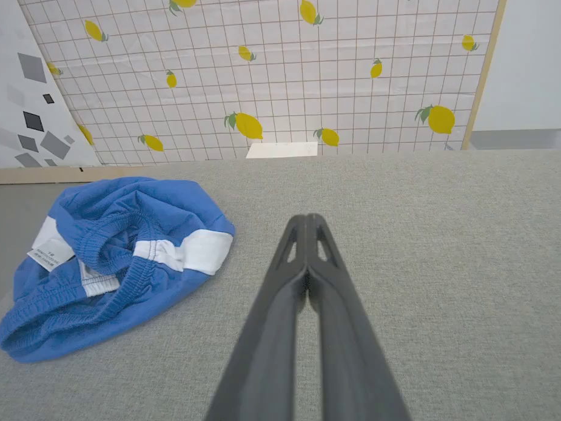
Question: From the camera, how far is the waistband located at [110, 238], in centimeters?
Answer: I'd estimate 25.9 cm.

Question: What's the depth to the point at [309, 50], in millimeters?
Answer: 772 mm, roughly.

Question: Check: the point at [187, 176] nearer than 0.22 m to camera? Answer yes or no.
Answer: no

